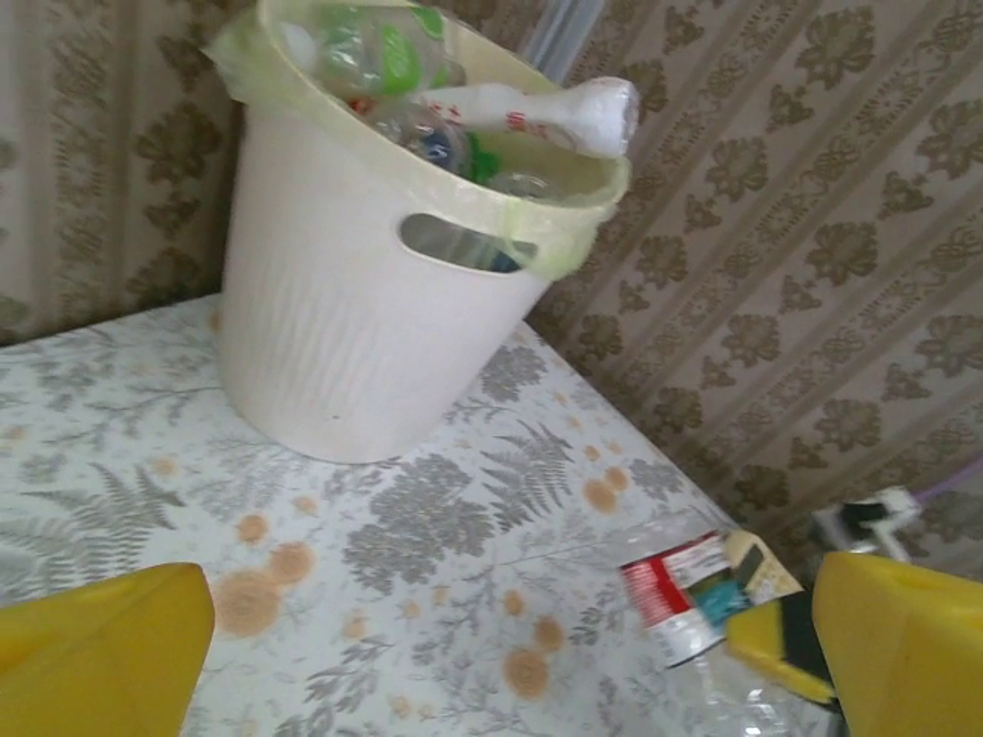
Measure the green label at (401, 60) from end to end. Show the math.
Actual span ≈ 3.8 cm
Edge pixels: (401, 33), (401, 92)
Apparent span = 92 - 33 = 59 px
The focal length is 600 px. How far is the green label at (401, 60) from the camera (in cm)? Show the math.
Depth = focal length * actual span / apparent span = 600 * 3.8 / 59 = 38.6 cm
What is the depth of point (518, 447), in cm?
63.3
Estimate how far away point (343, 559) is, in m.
0.465
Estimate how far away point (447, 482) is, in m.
0.559
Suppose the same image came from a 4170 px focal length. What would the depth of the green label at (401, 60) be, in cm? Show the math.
Depth = focal length * actual span / apparent span = 4170 * 3.8 / 59 = 268.6 cm
